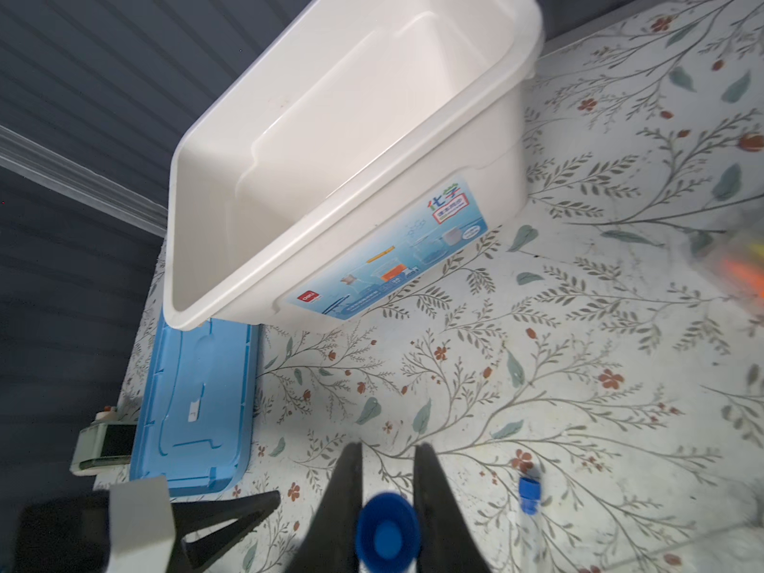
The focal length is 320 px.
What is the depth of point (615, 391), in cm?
24.0
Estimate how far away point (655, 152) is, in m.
0.277
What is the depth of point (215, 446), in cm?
42.4
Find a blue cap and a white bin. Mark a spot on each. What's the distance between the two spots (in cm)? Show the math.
Blue cap: pixel (389, 524), depth ≈ 6.6 cm
White bin: pixel (354, 207), depth ≈ 20.2 cm
Offset across the image ≈ 9.2 cm
Depth offset = 20.2 − 6.6 = 13.6 cm
Total distance = √(offset across the image² + depth offset²) = √(9.2² + 13.6²) = 16.4 cm
